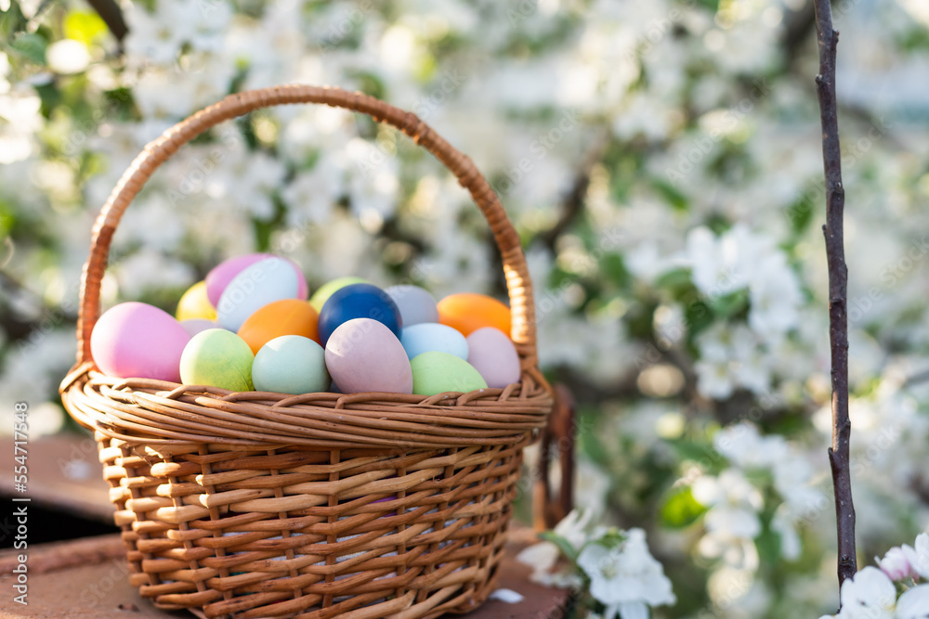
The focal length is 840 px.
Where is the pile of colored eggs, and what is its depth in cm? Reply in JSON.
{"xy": [309, 335], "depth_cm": 48.2}
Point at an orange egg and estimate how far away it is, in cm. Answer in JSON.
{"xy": [280, 322], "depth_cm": 47.7}
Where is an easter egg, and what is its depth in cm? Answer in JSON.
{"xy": [138, 342], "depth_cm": 45.3}
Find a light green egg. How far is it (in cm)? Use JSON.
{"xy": [291, 366], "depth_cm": 43.2}
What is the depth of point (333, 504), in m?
0.407
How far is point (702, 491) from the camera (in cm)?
61.9
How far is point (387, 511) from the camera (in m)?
0.422
